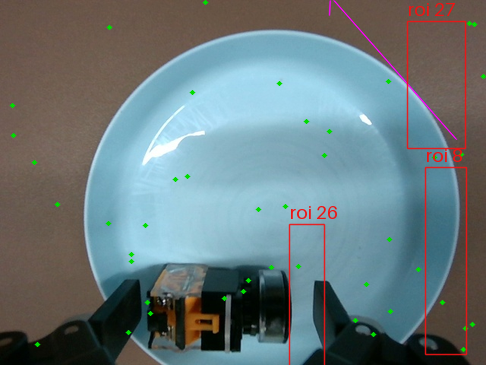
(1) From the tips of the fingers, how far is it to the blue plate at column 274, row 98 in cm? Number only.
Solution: 11.1
